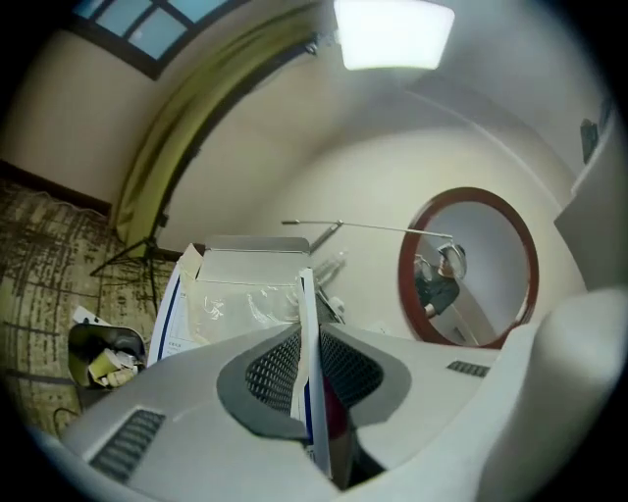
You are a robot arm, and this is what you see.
What's the distance to the spot at (345, 225) from the camera position?

Approx. 74.4 centimeters.

What's the distance to the spot at (282, 199) from the camera position?

Approx. 97.1 centimeters.

What's the distance to the spot at (401, 221) from the camera position?

Approx. 62.5 centimeters.

What's the distance to the spot at (286, 113) from the camera position?

Approx. 63.0 centimeters.

What's the distance to the spot at (335, 246) from the camera position?

Approx. 74.8 centimeters.

What's the distance to the spot at (287, 205) from the camera position?

Approx. 93.8 centimeters.

Check: the spot at (251, 221) nearer than 200 centimeters to camera?

Yes.

